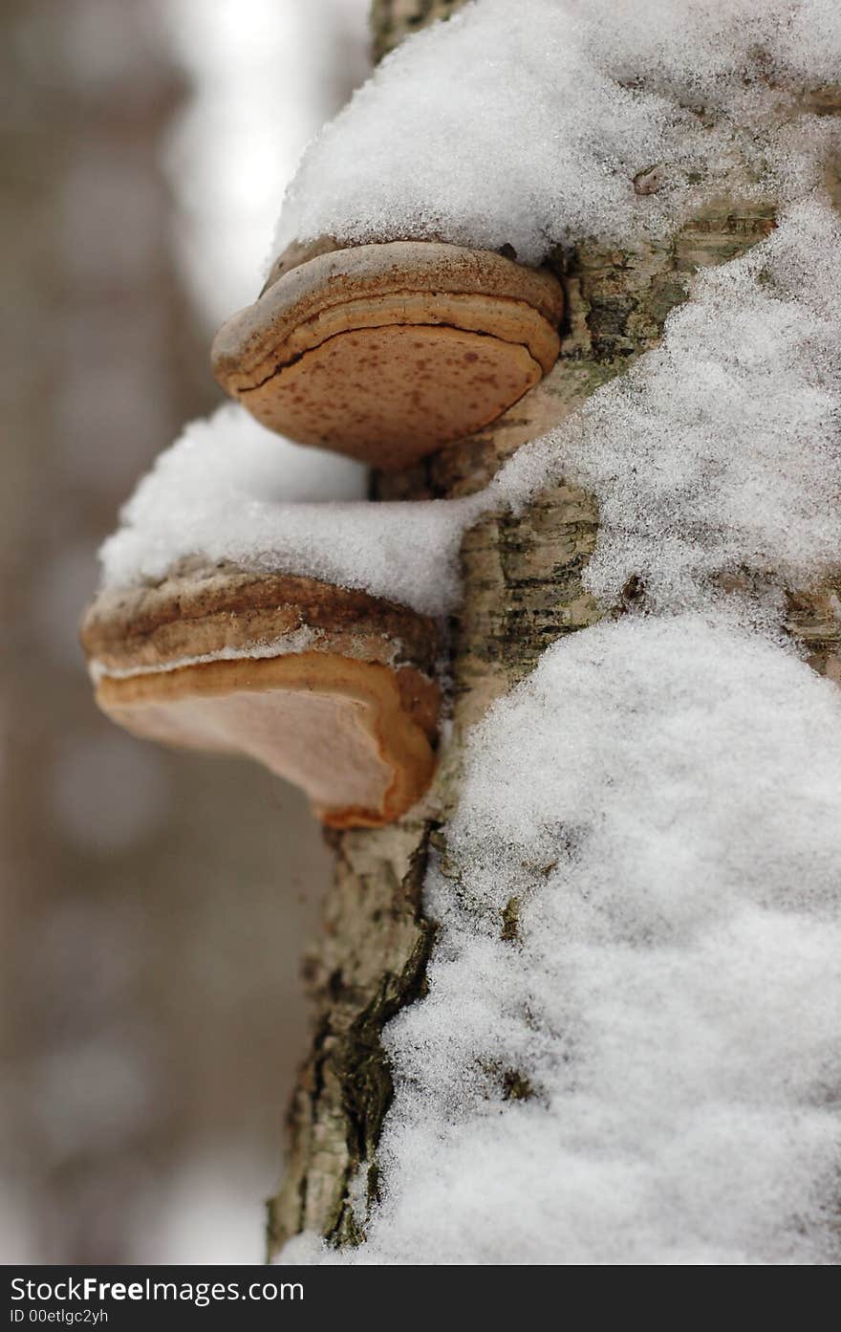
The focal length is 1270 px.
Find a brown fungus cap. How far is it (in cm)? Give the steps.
Pixel: (287, 695)
Opposite edges: (84, 619), (436, 732)
Apparent size = sqrt((436 - 84)^2 + (732 - 619)^2) = 370 px
True size ≈ 10.0 cm
Distance from the camera = focal length * true size / apparent size = 1270 * 10.0 / 370 = 34.3 cm
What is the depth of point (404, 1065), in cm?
32.7
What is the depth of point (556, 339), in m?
0.327
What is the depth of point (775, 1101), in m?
0.281
